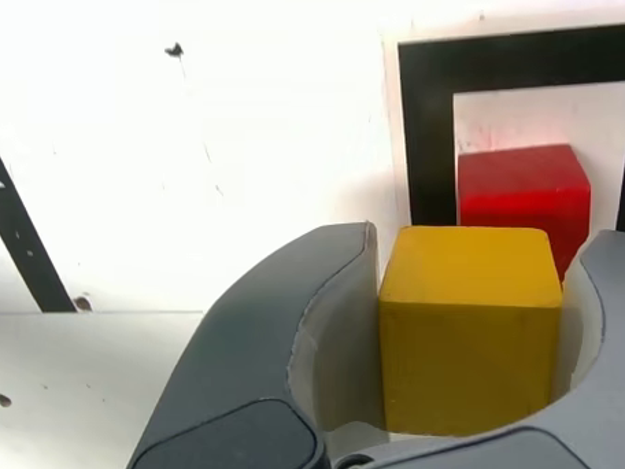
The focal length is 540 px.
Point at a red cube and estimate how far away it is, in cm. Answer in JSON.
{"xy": [535, 187], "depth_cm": 16.6}
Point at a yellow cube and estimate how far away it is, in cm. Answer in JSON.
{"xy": [447, 362], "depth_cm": 12.3}
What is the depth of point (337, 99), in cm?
19.3
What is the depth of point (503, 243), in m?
0.14
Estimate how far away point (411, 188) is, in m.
0.21
